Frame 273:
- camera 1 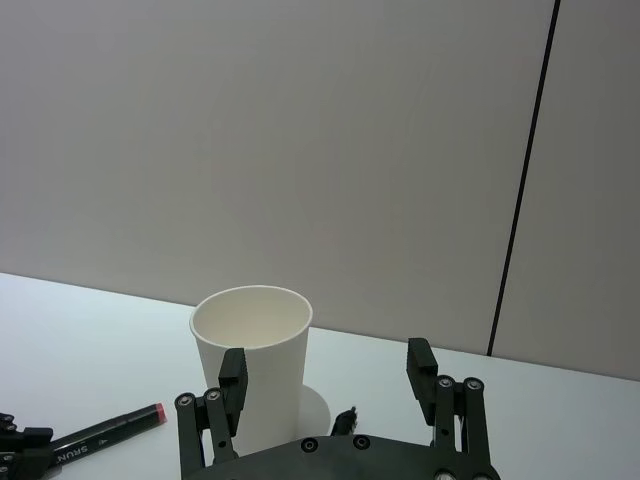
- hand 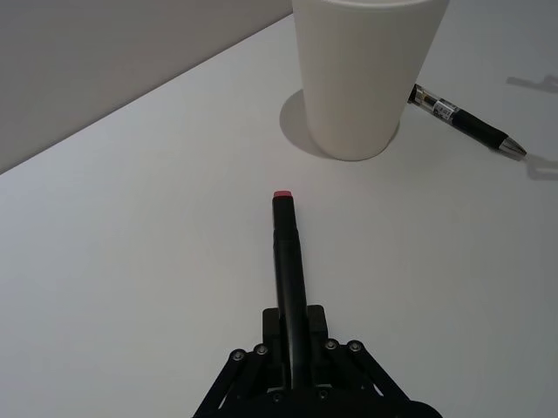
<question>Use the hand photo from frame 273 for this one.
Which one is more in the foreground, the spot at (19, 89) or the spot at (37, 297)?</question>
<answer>The spot at (37, 297).</answer>
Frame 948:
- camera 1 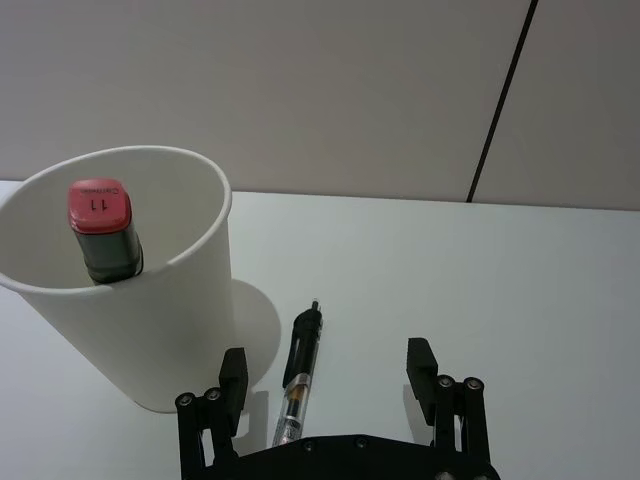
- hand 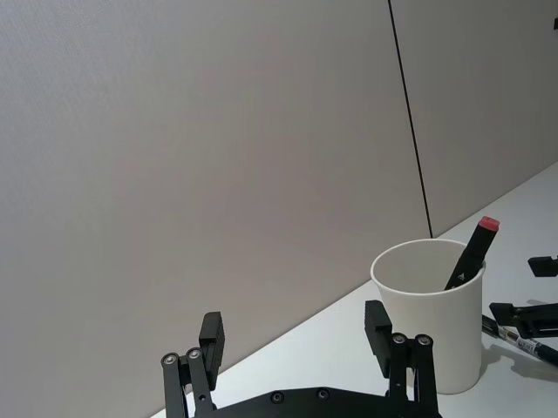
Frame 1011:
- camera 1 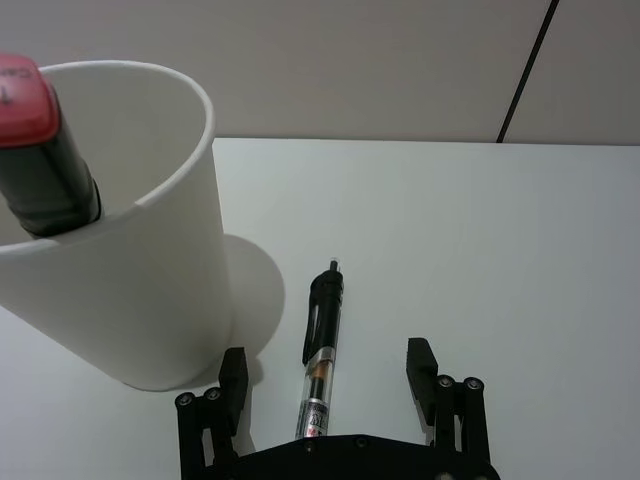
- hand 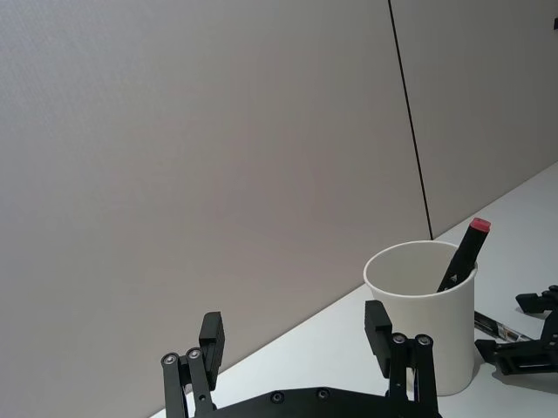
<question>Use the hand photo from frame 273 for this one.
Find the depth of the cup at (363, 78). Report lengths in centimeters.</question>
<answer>17.7 cm.</answer>
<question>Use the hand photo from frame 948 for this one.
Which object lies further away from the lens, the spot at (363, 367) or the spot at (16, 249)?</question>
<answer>The spot at (363, 367).</answer>
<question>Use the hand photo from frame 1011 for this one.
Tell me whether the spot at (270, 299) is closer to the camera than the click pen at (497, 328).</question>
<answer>No.</answer>
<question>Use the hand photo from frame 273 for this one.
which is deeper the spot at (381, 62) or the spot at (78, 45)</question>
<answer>The spot at (78, 45).</answer>
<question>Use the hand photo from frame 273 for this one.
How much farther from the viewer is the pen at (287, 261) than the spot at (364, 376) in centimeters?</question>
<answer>4.2 cm.</answer>
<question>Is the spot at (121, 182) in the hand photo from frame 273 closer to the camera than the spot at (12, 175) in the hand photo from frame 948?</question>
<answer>Yes.</answer>
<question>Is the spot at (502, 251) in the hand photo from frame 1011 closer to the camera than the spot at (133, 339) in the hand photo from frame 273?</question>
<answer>No.</answer>
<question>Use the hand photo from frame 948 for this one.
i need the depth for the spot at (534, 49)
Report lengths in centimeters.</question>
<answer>59.5 cm.</answer>
